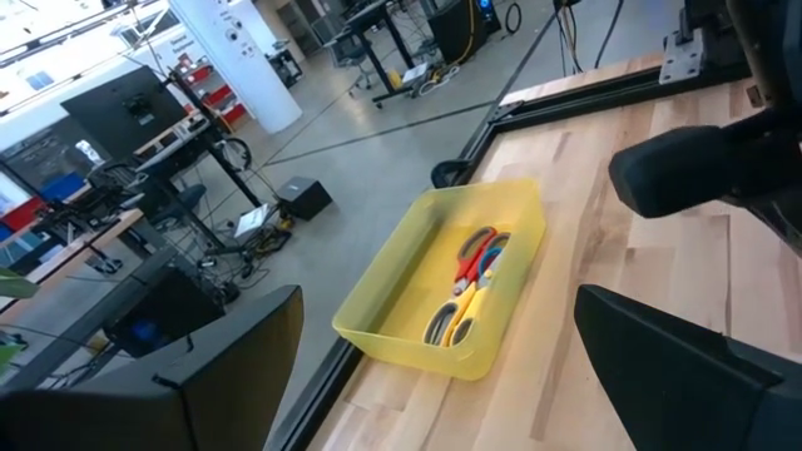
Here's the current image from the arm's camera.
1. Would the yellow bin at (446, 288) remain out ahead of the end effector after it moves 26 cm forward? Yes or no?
Yes.
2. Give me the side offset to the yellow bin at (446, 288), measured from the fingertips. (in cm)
Right by 4.3 cm.
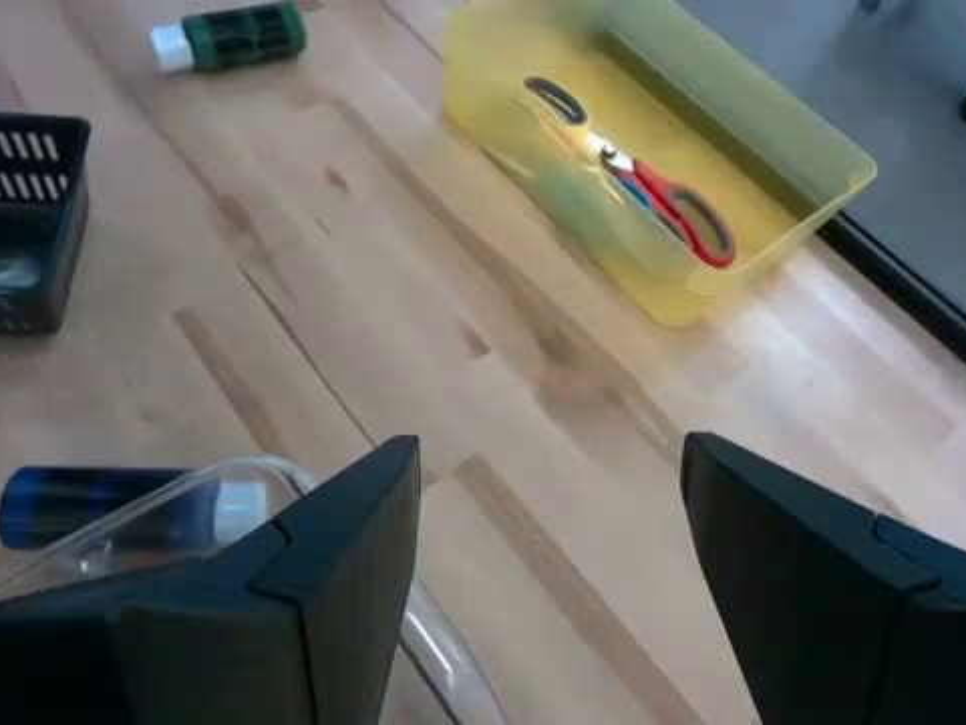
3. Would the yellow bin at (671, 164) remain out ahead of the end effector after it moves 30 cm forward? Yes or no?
Yes.
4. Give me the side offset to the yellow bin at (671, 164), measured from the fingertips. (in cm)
Right by 11.4 cm.
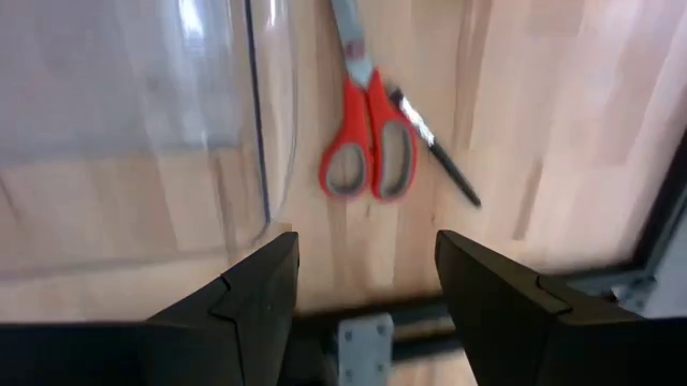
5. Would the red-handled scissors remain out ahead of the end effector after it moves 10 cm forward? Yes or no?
Yes.
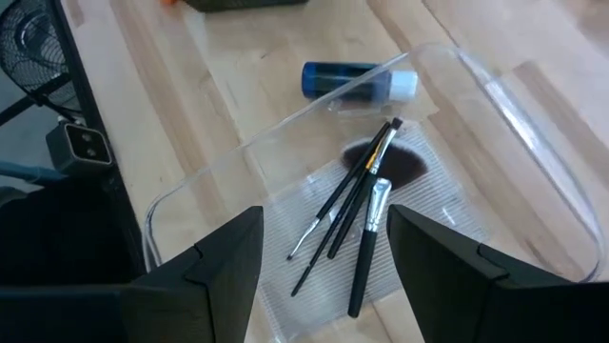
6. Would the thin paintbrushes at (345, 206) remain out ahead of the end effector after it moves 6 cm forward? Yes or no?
Yes.
